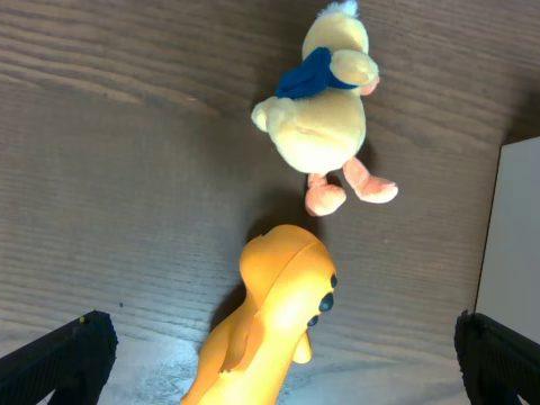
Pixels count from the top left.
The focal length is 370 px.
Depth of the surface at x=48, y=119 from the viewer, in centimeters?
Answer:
28.0 centimeters
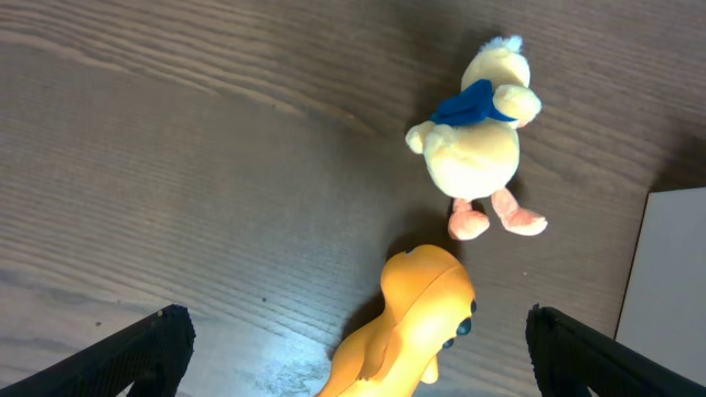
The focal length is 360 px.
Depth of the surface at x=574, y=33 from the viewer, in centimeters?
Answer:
30.8 centimeters
